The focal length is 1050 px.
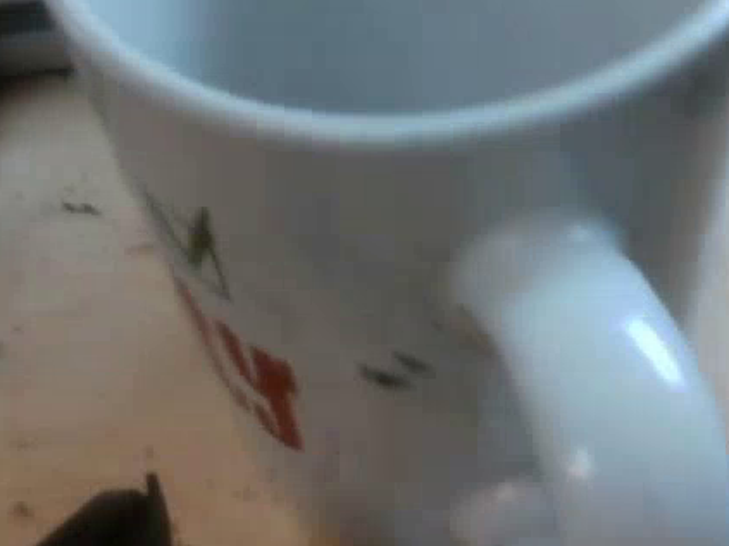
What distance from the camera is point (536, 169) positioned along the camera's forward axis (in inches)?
3.98

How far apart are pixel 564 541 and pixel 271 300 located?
0.04m

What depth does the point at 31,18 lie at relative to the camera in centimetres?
24.6

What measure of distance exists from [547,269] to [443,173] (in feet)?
0.04

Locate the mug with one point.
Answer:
(388, 231)

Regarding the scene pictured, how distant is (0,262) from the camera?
0.735 ft

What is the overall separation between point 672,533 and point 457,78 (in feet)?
0.34

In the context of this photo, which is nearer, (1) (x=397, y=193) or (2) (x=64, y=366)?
(1) (x=397, y=193)

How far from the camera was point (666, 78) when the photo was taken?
10.3cm

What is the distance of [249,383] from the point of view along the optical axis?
0.14 metres

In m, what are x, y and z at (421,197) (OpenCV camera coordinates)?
(0.005, -0.007, 0.102)

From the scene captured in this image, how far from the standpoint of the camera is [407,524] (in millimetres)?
156

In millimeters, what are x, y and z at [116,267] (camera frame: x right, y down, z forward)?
(-50, -1, 220)

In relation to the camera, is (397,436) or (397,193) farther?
(397,436)

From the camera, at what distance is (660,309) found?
10.1 cm

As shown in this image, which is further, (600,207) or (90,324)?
(90,324)

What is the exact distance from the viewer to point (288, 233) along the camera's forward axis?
0.11 meters
